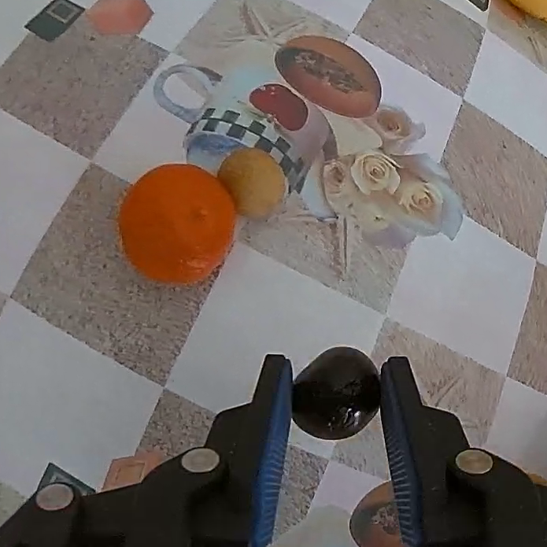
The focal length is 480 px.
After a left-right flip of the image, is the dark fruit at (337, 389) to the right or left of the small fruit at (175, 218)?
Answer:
Left
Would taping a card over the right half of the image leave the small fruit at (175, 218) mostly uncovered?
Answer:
Yes
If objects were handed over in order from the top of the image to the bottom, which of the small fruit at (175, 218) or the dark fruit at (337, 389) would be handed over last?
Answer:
The dark fruit
